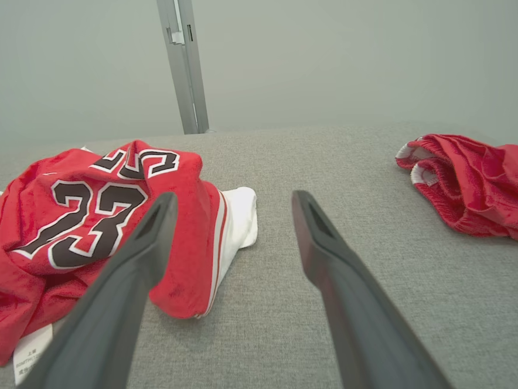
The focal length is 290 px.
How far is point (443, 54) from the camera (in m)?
0.643
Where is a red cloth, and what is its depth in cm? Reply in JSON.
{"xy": [505, 195], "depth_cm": 21.4}
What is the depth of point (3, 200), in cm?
25.3
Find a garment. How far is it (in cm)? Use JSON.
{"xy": [83, 230], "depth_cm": 21.5}
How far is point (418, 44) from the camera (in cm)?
63.6
